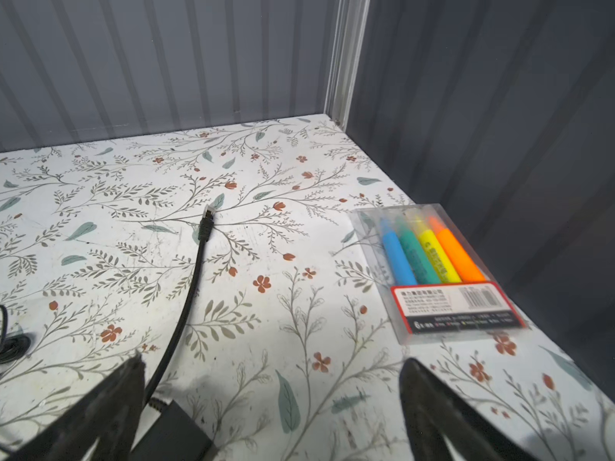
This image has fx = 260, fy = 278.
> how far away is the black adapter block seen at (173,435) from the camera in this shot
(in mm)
around 138 mm
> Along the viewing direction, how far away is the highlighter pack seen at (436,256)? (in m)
around 0.259 m
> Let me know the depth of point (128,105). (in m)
around 0.397 m
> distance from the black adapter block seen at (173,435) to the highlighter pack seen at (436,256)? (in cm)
around 24.2 cm
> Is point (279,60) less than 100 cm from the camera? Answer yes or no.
yes
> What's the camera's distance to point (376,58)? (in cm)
around 42.7 cm
